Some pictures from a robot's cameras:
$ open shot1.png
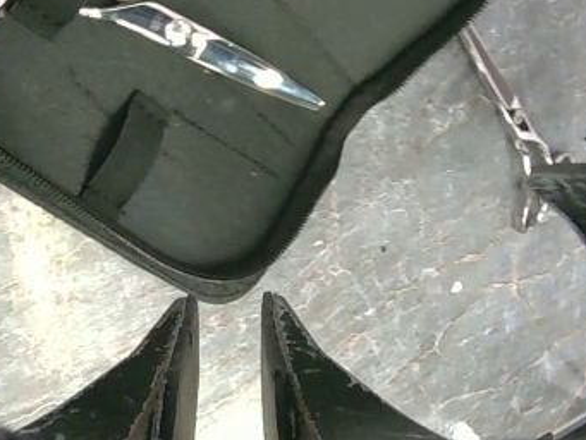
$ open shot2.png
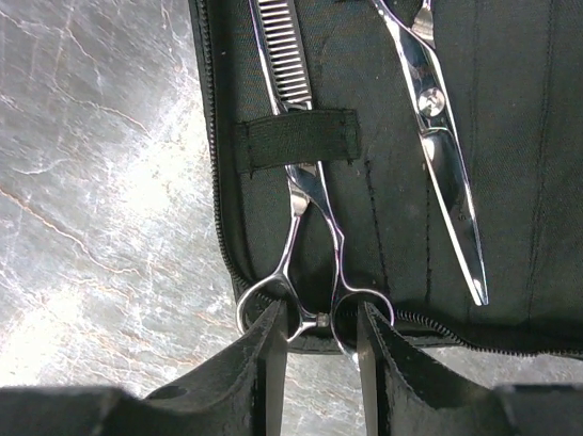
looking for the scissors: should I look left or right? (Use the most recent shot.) Right
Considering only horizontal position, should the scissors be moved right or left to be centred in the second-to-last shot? Right
